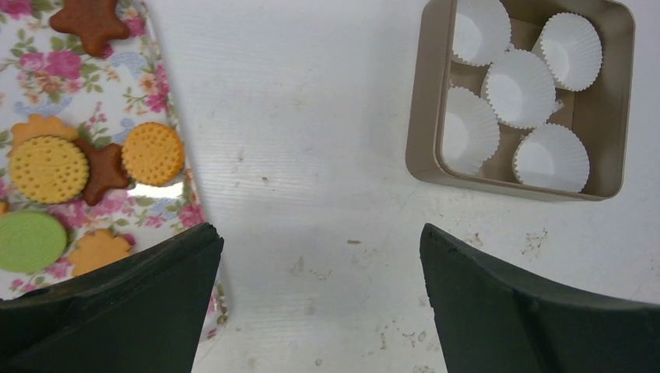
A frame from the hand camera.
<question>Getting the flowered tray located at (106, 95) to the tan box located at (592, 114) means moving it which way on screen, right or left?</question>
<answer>Right</answer>
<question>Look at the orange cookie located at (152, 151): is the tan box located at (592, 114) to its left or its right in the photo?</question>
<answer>Right</answer>
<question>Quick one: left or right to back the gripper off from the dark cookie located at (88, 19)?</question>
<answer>Right</answer>
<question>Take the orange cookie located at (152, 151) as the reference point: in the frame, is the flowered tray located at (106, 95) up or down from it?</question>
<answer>Up</answer>
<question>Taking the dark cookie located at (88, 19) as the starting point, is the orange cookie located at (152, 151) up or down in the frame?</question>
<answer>Down</answer>
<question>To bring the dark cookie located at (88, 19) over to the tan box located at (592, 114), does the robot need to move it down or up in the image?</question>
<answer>Down</answer>
